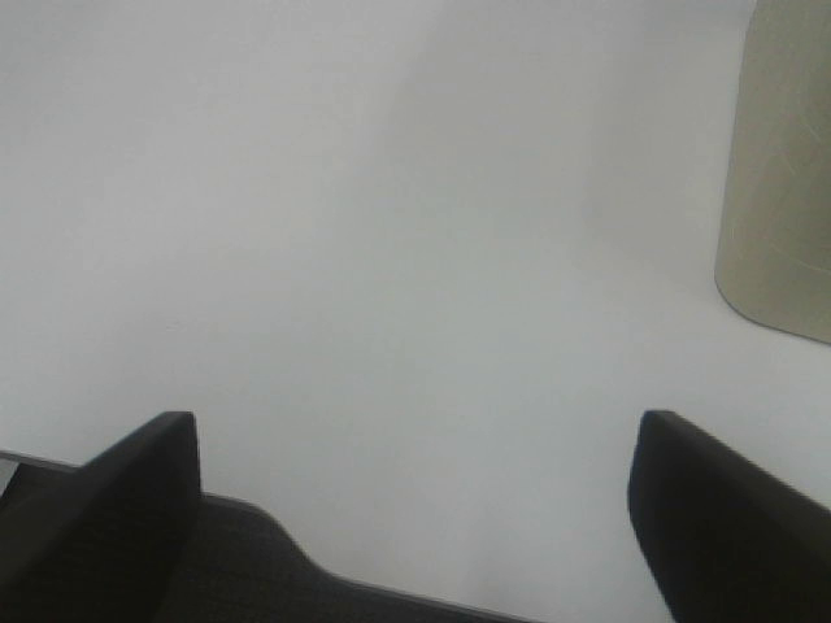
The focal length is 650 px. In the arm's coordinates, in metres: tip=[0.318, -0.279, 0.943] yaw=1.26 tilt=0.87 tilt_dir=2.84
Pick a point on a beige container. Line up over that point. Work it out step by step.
Beige container: pixel (781, 170)
Where the gripper would land: (404, 579)
Error right in the image ≈ 0.189 m
Error up in the image ≈ 0.184 m
Image right, in the arm's axes = (cos(yaw), sin(yaw)) = (cos(1.26), sin(1.26)) = (0.306, 0.952)
Image up, in the arm's axes = (-sin(yaw), cos(yaw)) = (-0.952, 0.306)
Move = error right * image right + error up * image up = 0.189 * (0.306, 0.952) + 0.184 * (-0.952, 0.306) = (-0.117, 0.236) m
Target = tip + move = (0.318, -0.279) + (-0.117, 0.236) = (0.201, -0.043) m
Length of the move = sqrt((-0.117)^2 + 0.236^2) = 0.263 m
Lined up to begin with (within 0.02 m)? 0.263 >= 0.02, so no
